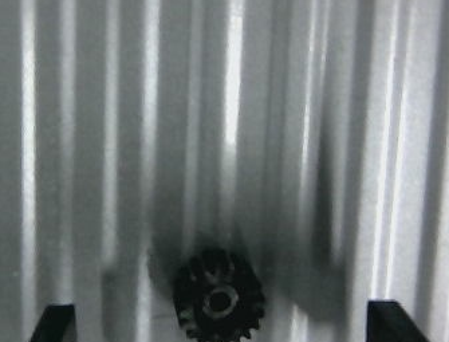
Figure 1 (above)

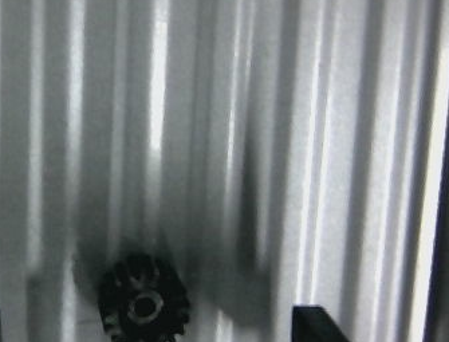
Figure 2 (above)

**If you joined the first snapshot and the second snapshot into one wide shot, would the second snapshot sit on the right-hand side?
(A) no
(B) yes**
B

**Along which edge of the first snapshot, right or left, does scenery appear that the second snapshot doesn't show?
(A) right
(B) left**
B

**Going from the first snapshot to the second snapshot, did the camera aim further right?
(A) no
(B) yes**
B

